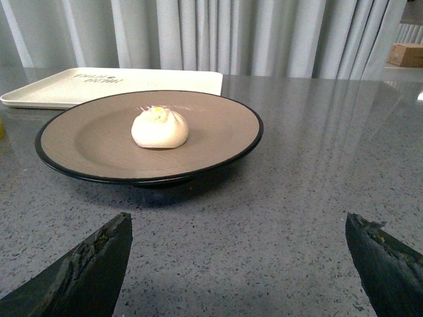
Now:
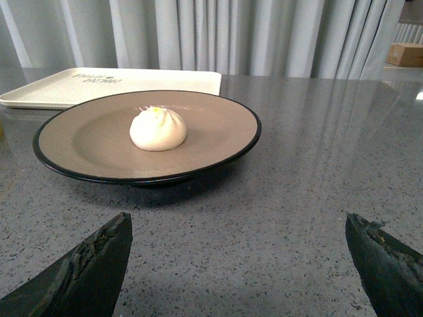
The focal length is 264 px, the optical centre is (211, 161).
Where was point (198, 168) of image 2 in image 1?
[200, 168]
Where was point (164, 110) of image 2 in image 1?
[167, 110]
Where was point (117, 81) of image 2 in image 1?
[118, 81]
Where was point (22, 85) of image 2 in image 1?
[23, 85]
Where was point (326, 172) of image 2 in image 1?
[328, 173]
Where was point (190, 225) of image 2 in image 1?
[192, 225]
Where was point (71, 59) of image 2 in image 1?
[73, 59]
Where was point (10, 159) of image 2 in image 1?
[12, 159]
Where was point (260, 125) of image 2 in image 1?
[261, 125]
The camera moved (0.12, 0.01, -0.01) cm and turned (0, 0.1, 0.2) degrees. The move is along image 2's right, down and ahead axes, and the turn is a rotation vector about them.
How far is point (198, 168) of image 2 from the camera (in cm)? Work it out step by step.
Same point in image 1: (200, 168)
Lens distortion: small
Without the rotation = (200, 168) rotated by (0, -0.1, -0.2) degrees = (200, 168)
Disparity in x = 200 - 198 = 2 px, too small to triangulate
Depth: about 19.4 cm
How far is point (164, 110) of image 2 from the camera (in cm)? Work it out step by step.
Same point in image 1: (167, 110)
Lens distortion: small
Without the rotation = (167, 110) rotated by (0, -0.1, -0.2) degrees = (166, 110)
Disparity in x = 166 - 164 = 2 px, too small to triangulate
Depth: about 27.0 cm
